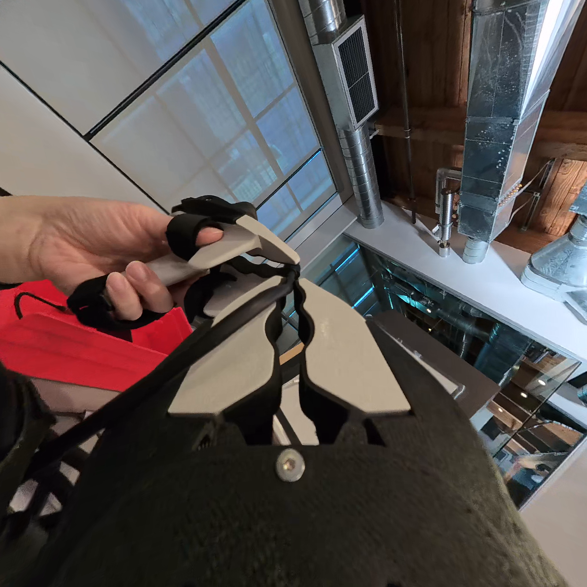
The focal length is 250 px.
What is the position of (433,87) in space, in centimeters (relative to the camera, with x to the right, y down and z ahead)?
(134.2, -197.8, 236.9)

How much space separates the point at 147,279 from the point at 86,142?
109.15 inches

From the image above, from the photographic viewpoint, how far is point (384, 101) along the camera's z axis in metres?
2.851

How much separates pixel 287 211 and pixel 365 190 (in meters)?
1.105

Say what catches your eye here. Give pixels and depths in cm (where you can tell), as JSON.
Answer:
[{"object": "round black usb-c cable", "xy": [224, 323]}, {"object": "red plastic tray", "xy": [79, 343], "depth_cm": 32.4}]

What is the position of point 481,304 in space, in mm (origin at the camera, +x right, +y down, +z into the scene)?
(1911, 107, 2501)

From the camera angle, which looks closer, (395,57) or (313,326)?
(313,326)

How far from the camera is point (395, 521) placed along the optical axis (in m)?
0.043

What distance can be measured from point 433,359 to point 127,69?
2.946 m

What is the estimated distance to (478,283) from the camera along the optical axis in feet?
8.571

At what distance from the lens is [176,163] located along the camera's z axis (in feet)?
8.279

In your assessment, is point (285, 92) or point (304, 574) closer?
point (304, 574)

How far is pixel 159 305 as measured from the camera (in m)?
0.187

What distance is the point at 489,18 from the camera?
1227 millimetres

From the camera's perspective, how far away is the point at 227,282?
19.9cm

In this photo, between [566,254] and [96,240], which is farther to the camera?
[566,254]

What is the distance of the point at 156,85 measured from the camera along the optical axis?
84.12 inches

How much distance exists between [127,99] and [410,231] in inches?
130.76
